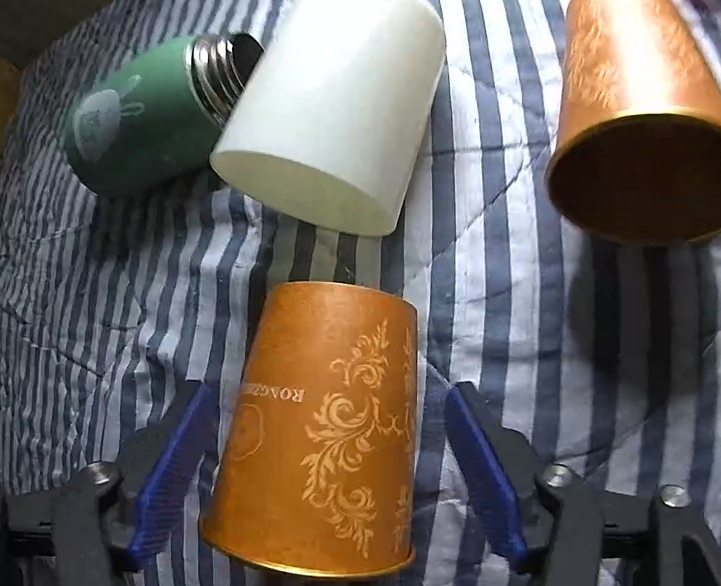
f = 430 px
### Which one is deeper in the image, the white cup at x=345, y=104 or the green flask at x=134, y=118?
The green flask

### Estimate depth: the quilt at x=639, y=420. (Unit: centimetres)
About 13.4 centimetres

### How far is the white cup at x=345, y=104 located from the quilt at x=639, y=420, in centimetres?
About 15.7 centimetres

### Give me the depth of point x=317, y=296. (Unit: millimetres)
About 135 millimetres

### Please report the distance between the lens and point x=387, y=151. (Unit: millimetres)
About 146 millimetres

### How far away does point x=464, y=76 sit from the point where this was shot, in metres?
About 0.190 metres

